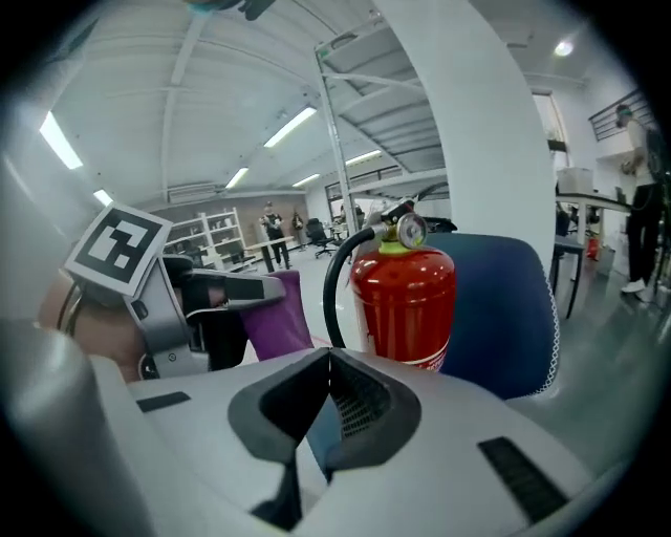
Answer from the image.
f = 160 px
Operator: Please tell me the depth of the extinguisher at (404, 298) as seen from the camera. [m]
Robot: I'd say 0.135 m.
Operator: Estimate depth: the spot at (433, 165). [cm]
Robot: It's roughly 152.8 cm from the lens.
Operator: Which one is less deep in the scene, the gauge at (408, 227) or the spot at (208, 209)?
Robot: The gauge at (408, 227), it seems.
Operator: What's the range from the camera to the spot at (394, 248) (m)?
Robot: Close to 0.159 m.
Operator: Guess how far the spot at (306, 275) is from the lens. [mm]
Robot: Maybe 3286 mm.
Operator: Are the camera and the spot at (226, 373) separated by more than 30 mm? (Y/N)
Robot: Y
